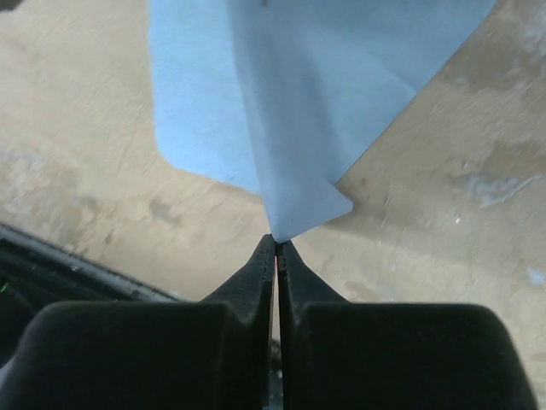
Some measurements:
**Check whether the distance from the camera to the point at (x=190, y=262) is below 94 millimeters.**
No

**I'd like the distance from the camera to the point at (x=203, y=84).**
About 145 millimeters

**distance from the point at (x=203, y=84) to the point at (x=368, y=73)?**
About 70 millimeters

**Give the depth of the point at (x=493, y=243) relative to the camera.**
About 138 millimeters

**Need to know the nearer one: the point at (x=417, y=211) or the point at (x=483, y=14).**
The point at (x=483, y=14)

